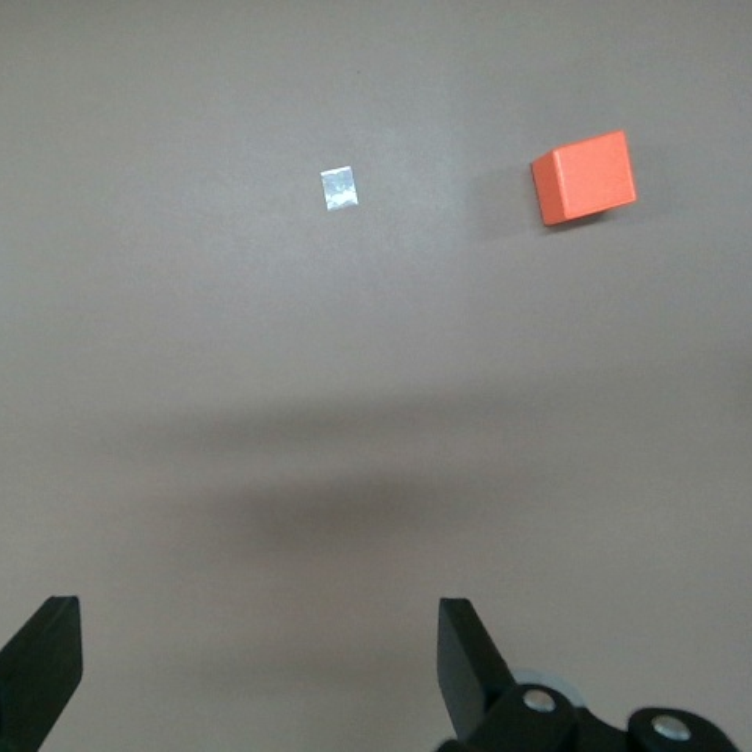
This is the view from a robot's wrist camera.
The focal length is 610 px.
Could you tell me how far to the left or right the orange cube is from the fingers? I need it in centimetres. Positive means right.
20.7
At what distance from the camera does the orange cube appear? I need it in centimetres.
41.6
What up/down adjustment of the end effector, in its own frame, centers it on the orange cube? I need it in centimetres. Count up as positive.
18.2
